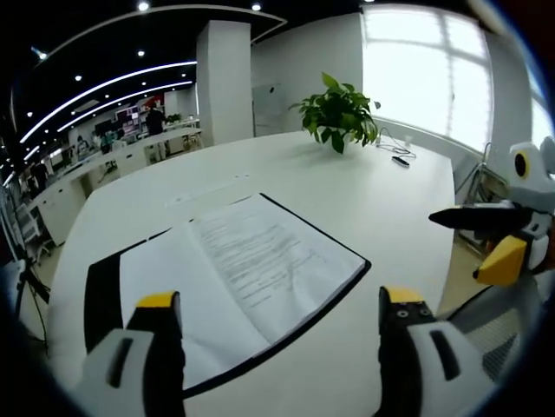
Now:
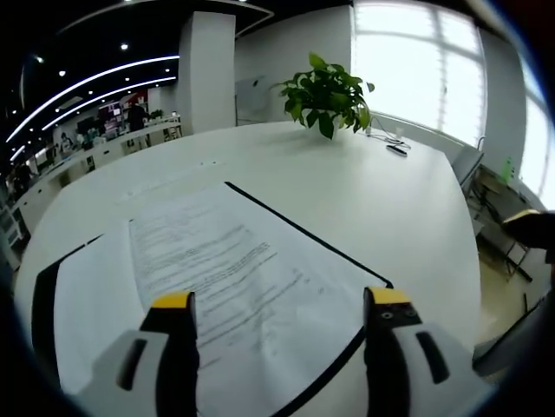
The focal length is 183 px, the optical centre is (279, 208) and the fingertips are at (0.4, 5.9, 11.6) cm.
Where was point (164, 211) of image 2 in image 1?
[218, 215]
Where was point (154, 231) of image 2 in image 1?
[217, 228]
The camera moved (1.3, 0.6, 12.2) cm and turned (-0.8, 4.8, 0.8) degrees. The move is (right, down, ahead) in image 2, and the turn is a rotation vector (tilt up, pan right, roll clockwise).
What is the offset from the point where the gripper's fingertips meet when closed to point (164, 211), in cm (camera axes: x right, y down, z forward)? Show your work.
In image 1: (218, 215)
Lens distortion: too large to triangulate
Estimated depth ~ 23.4 cm
Right of the camera ~ -17.2 cm
Down from the camera ~ 0.5 cm
Offset = (right, down, depth) - fingertips = (-17.2, 0.5, 23.4) - (0.4, 5.9, 11.6) = (-17.6, -5.4, 11.8) cm
Between the fingers? no
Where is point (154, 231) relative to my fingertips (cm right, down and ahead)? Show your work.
In image 1: (217, 228)
Lens distortion: too large to triangulate
Estimated depth ~ 19.6 cm
Right of the camera ~ -16.2 cm
Down from the camera ~ 3.0 cm
Offset = (right, down, depth) - fingertips = (-16.2, 3.0, 19.6) - (0.4, 5.9, 11.6) = (-16.6, -2.9, 8.0) cm
Between the fingers? no
